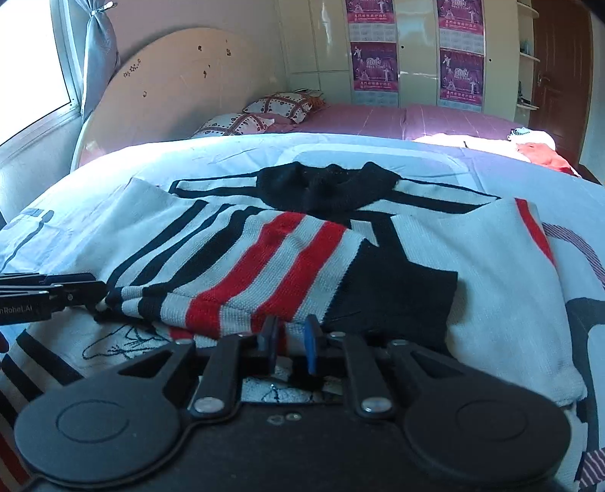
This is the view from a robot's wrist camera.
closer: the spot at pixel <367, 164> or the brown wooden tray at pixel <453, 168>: Not found
the pink bedspread at pixel <415, 120> depth: 53.7 inches
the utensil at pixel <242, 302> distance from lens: Not in the image
